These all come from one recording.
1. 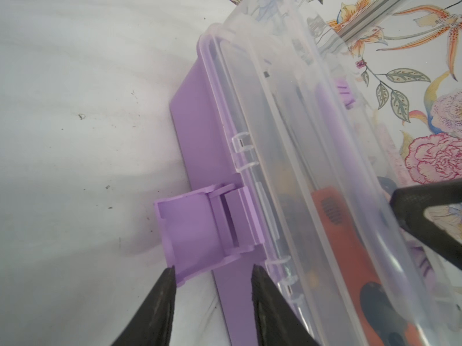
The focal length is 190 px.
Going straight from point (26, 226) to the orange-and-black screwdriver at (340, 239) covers 17 cm.
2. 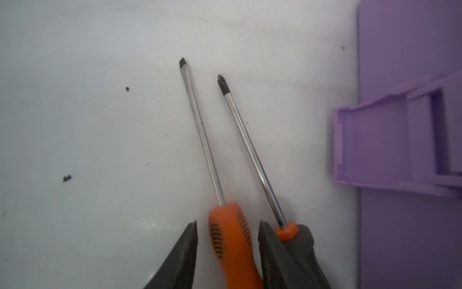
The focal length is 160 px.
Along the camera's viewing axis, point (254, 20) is 13 cm out.
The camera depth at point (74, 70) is 12 cm.
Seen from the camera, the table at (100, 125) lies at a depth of 11 cm.
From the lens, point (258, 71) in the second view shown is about 12 cm away.
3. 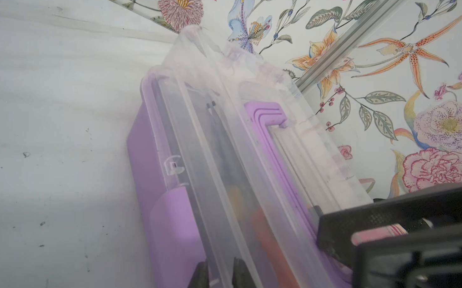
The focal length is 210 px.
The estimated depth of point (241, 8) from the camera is 48 cm.
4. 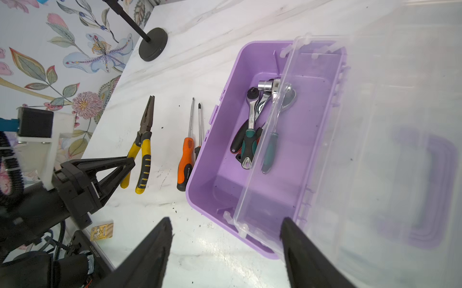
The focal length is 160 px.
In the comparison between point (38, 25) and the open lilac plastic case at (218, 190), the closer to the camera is the open lilac plastic case at (218, 190).
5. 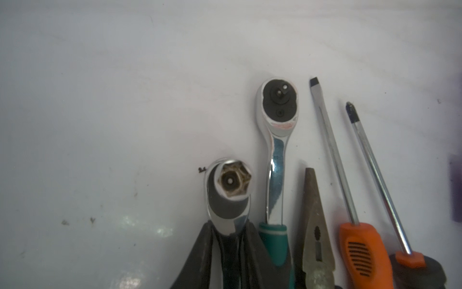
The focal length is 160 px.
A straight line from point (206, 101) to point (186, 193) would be 6 cm long.
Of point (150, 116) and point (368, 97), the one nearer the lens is point (150, 116).
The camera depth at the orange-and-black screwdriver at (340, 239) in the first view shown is 11 cm.
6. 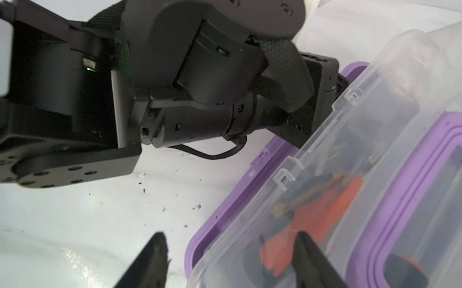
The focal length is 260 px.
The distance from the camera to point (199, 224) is 29 cm.
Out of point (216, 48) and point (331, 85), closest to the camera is point (216, 48).
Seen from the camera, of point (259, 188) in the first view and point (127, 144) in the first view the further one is point (127, 144) in the first view.
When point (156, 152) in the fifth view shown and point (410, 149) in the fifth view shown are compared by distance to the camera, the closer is point (156, 152) in the fifth view shown.
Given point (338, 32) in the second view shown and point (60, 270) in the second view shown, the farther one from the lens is point (338, 32) in the second view shown.
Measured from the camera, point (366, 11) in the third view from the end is 28 cm away.
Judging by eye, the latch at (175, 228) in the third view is 12 cm from the camera.
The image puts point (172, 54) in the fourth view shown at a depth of 48 cm.
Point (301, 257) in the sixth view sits 9 cm from the camera.
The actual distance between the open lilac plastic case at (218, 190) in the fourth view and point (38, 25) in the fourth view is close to 63 cm.
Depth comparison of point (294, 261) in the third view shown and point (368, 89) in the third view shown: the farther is point (368, 89) in the third view shown.
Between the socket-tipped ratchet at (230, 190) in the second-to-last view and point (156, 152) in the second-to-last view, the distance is 5 cm.
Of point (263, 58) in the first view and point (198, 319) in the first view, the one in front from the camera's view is point (263, 58) in the first view.
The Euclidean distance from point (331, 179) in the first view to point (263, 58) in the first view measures 8 cm.
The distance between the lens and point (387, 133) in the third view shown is 58 cm.
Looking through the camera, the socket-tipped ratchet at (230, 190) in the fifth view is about 9 cm away.
